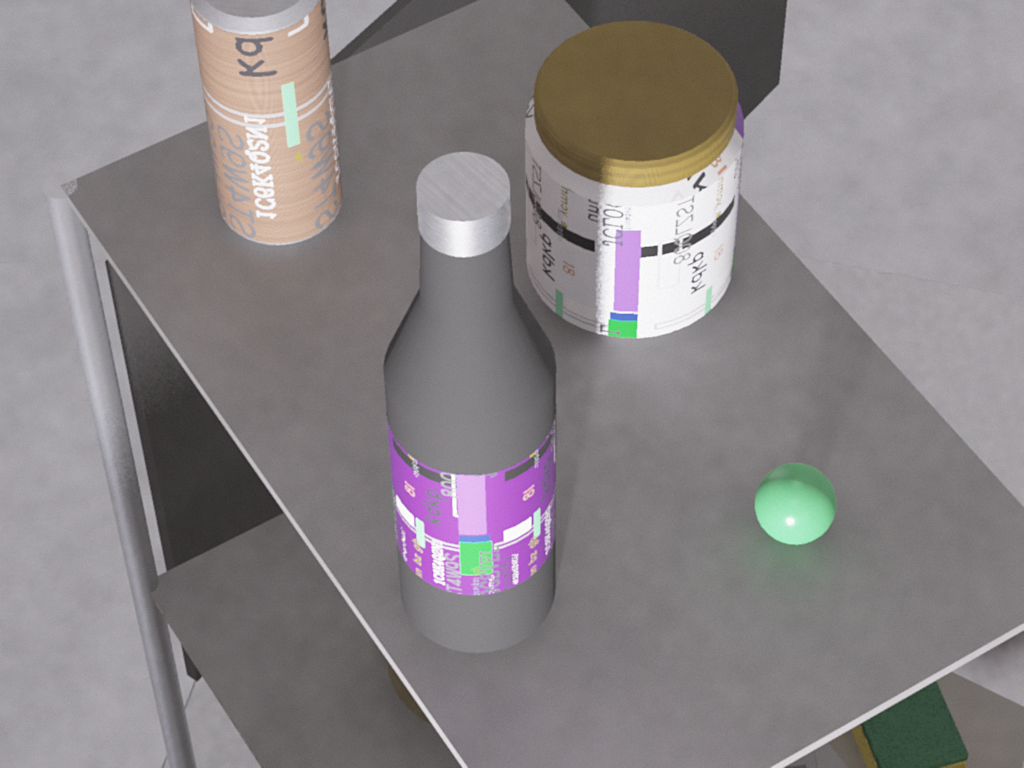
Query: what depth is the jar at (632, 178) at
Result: 104.9 cm
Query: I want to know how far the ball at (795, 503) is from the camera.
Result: 104.1 cm
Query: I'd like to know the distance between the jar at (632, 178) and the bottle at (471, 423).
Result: 16.7 cm
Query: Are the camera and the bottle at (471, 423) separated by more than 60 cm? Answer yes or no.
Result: yes
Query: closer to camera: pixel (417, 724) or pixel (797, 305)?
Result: pixel (797, 305)
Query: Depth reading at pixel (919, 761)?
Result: 168.6 cm
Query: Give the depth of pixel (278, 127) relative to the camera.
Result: 110.0 cm
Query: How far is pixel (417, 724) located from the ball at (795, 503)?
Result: 38.9 cm
